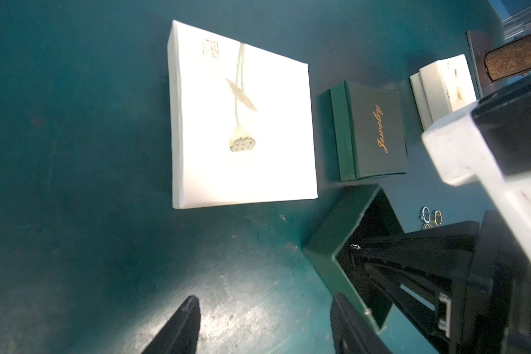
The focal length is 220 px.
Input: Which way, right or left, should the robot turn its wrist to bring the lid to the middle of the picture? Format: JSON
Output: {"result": "right"}
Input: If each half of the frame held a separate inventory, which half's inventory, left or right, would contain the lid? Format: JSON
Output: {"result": "right"}
